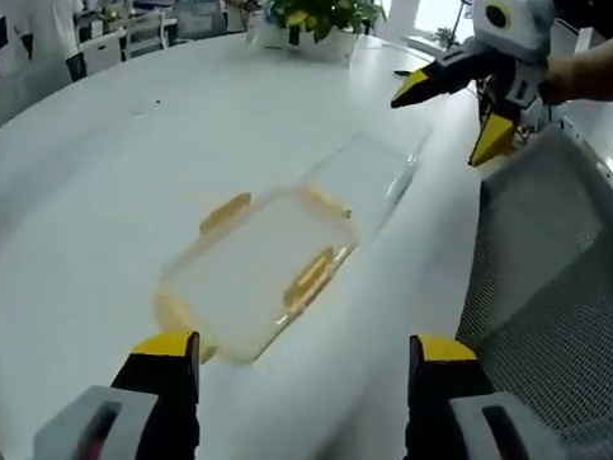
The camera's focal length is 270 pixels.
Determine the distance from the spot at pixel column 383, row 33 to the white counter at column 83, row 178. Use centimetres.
555.1 cm
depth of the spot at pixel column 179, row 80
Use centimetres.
53.1 cm
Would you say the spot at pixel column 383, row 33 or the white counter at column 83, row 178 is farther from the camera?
the spot at pixel column 383, row 33
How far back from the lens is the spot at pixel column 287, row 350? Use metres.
0.186 m
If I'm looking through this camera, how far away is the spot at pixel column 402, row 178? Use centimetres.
34.6 cm
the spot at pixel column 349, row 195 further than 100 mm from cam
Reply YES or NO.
YES
